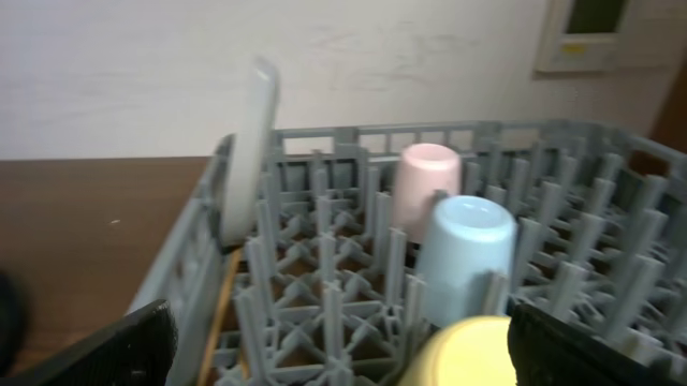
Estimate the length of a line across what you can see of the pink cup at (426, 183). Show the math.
Actual size ~ 10.1 cm
Edge pixels: (417, 243), (433, 144)
Size in the image = sqrt((433 - 417)**2 + (243 - 144)**2) = 100 px
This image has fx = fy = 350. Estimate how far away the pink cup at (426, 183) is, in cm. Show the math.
Depth = focal length * actual size / size in the image = 350 * 10.1 / 100 = 35.4 cm
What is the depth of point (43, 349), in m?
0.284
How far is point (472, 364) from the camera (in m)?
0.167
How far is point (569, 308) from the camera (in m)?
0.237
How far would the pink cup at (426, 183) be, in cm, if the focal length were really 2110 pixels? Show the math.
Depth = focal length * actual size / size in the image = 2110 * 10.1 / 100 = 213.1 cm
